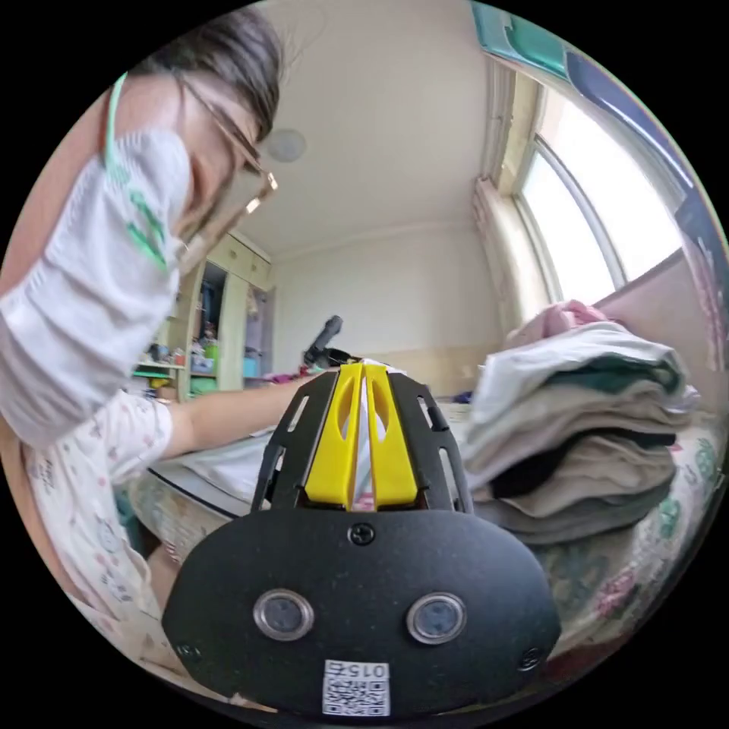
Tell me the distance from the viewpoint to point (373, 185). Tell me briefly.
Maybe 7.3 ft.

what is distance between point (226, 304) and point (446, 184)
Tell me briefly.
Approximately 11.6 ft.

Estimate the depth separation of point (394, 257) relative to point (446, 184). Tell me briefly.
3.0 ft behind.

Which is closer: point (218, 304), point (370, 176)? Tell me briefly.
Point (370, 176) is in front.

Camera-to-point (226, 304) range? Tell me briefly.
Looks like 9.0 ft.

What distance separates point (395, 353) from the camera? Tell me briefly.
Looks like 9.3 ft.

